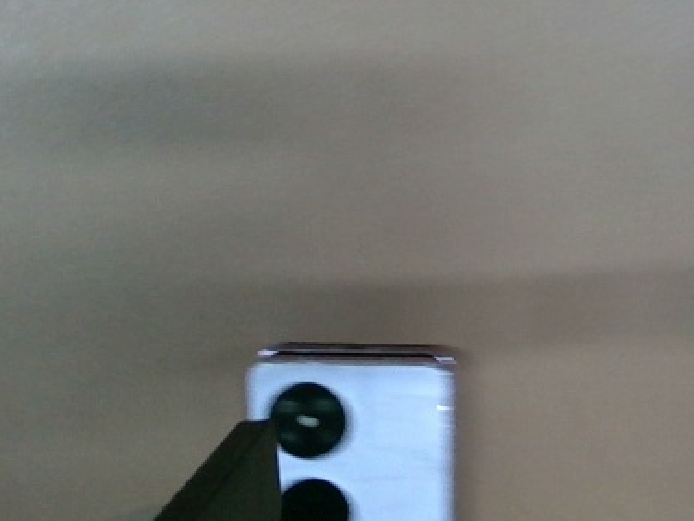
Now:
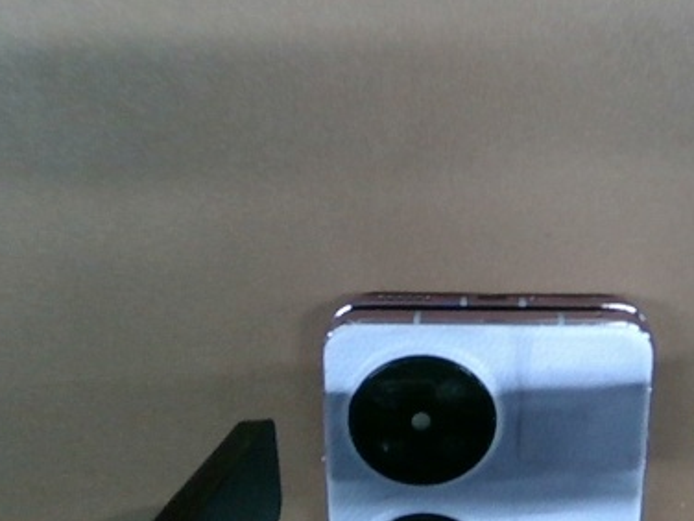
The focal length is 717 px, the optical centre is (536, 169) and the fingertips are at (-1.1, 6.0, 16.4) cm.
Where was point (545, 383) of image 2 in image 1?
[385, 401]
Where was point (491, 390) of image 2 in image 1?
[353, 405]
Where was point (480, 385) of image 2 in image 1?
[346, 400]
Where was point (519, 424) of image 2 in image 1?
[370, 425]
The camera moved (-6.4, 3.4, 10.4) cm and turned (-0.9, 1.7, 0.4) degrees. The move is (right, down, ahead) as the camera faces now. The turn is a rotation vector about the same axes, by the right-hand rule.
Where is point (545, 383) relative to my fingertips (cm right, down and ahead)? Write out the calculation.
Match in image 1: (385, 401)
Lens distortion: small
Corrected for the turn = (385, 401) rotated by (0.9, -1.7, -0.4) degrees = (365, 391)
Disparity in x = 365 - 545 = -180 px
Pixels from centre = 365 - 536 = -171 px
Depth = (focal length * move right - pixels from centre * move ahead) / disparity = (717 * (-6.4) - (-171) * 10.4) / (-180) = (-4588.8 - (-1778.4)) / (-180) = -2810.4 / (-180) = 15.6 cm
Right of the camera = (x - centre x) * depth / focal length = (545 - 536) * 15.6 / 717 = 0.2 cm
Down from the camera = (y - centre y) * depth / focal length = (383 - 169) * 15.6 / 717 = 4.7 cm
From the fingertips = (right, down, depth) - fingertips = (0.2, 4.7, 15.6) - (-1.1, 6.0, 16.4) = (1.3, -1.3, -0.8) cm
Would closing now pinch that exact spot? maybe
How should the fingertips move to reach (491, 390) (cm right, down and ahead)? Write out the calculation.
Match in image 1: (353, 405)
Lens distortion: small
Corrected for the turn = (353, 405) rotated by (0.9, -1.7, -0.4) degrees = (333, 396)
Disparity in x = 333 - 491 = -158 px
Pixels from centre = 333 - 536 = -203 px
Depth = (focal length * move right - pixels from centre * move ahead) / disparity = (717 * (-6.4) - (-203) * 10.4) / (-158) = (-4588.8 - (-2111.2)) / (-158) = -2477.6 / (-158) = 15.7 cm
Right of the camera = (x - centre x) * depth / focal length = (491 - 536) * 15.7 / 717 = -1.0 cm
Down from the camera = (y - centre y) * depth / focal length = (390 - 169) * 15.7 / 717 = 4.8 cm
From the fingertips = (right, down, depth) - fingertips = (-1.0, 4.8, 15.7) - (-1.1, 6.0, 16.4) = (0.1, -1.2, -0.7) cm
Would closing now pinch that exact spot? maybe
